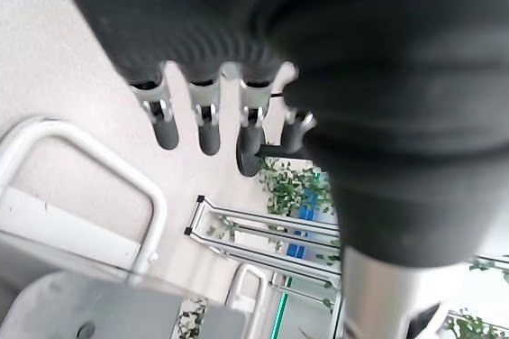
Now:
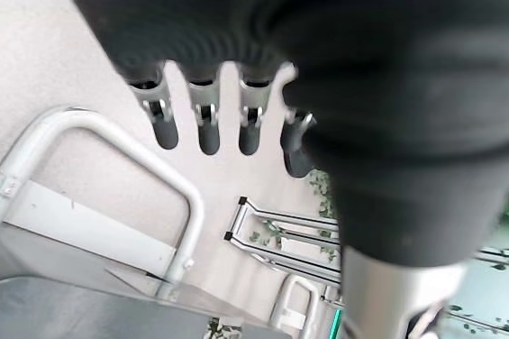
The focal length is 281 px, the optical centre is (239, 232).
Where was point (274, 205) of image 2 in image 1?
[228, 202]
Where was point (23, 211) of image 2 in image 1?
[1, 214]
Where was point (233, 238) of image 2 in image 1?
[192, 233]
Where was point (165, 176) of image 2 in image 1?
[131, 178]
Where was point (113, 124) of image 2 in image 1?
[84, 133]
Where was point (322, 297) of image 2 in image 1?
[269, 283]
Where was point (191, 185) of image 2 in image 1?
[155, 186]
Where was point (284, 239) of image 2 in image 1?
[237, 232]
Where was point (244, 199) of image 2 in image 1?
[202, 198]
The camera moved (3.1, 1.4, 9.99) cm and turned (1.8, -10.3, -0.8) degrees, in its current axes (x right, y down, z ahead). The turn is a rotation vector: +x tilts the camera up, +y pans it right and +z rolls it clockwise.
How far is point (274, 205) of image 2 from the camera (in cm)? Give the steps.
Match in image 1: (228, 202)
Lens distortion: small
Corrected for the turn = (228, 202) rotated by (-1.8, 10.3, 0.8) degrees = (279, 211)
Parallax in y = 211 - 205 = 6 px, too small to triangulate
Estimated depth ~ 107.7 cm
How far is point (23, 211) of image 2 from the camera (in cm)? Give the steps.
Match in image 1: (1, 214)
Lens distortion: small
Corrected for the turn = (1, 214) rotated by (-1.8, 10.3, 0.8) degrees = (77, 222)
Parallax in x = 77 - 23 = 54 px
Pixels from centre = 77 - 239 = -162 px
Depth = (focal length * move right - pixels from centre * move ahead) / parallax = (281 * 3.1 - (-162) * 9.99) / 54 = (871.1 - (-1618.38)) / 54 = 2489.48 / 54 = 46.1 cm
